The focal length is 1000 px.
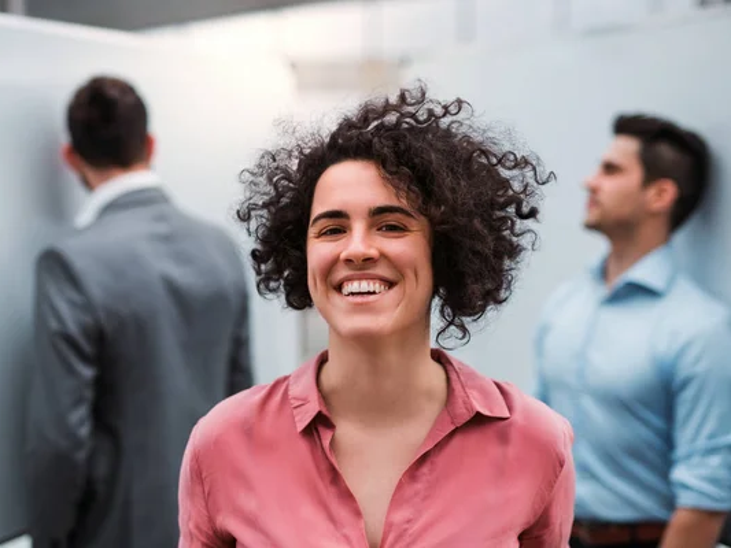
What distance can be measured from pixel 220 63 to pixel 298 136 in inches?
68.1

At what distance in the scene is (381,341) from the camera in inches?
52.8

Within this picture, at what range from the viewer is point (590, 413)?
8.09 ft

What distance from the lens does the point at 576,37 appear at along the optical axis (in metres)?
2.99

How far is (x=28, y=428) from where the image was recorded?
7.03ft

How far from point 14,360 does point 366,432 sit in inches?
47.8

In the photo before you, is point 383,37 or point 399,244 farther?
point 383,37

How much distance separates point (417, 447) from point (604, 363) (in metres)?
1.21

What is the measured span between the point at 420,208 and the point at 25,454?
132 cm

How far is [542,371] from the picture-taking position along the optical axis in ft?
8.73

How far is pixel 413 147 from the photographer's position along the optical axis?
4.38 ft

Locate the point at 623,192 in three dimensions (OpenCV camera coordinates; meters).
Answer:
(0.67, -0.21, 2.59)

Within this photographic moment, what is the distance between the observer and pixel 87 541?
2.26 metres

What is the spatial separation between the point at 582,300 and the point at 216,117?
125cm

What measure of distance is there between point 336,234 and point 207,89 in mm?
1838

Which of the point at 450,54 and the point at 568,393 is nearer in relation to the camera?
the point at 568,393

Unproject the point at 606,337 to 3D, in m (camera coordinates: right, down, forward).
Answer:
(0.60, 0.16, 2.49)

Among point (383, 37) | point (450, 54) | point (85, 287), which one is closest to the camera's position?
point (85, 287)

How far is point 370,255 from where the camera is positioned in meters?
1.27

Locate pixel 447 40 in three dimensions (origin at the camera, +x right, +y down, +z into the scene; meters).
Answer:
(0.48, -1.37, 5.84)

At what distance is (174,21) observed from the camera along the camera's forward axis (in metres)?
3.96

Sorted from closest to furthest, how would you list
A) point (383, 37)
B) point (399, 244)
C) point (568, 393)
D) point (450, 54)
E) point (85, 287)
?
1. point (399, 244)
2. point (85, 287)
3. point (568, 393)
4. point (450, 54)
5. point (383, 37)

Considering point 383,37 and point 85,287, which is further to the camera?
point 383,37
